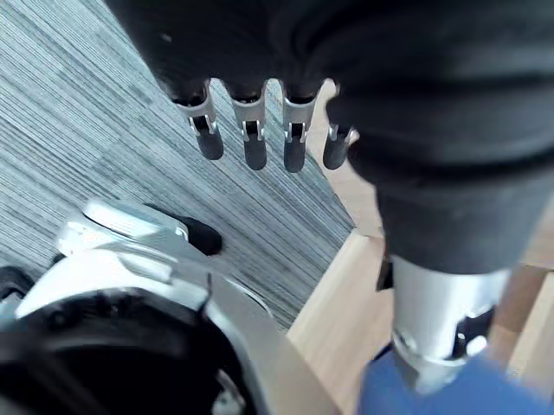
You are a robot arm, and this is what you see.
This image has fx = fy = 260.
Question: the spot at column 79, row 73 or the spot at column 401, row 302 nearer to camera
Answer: From the camera's viewpoint, the closer of the spot at column 79, row 73 and the spot at column 401, row 302 is the spot at column 401, row 302.

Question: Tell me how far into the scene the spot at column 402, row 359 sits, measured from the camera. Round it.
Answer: From the lens, the spot at column 402, row 359 is about 8 centimeters away.

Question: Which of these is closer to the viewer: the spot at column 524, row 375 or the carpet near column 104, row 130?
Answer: The spot at column 524, row 375 and the carpet near column 104, row 130 differ in depth, and the closer of them is the spot at column 524, row 375.

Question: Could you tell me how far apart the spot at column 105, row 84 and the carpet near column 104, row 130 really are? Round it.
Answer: The spot at column 105, row 84 and the carpet near column 104, row 130 are 9 centimeters apart.

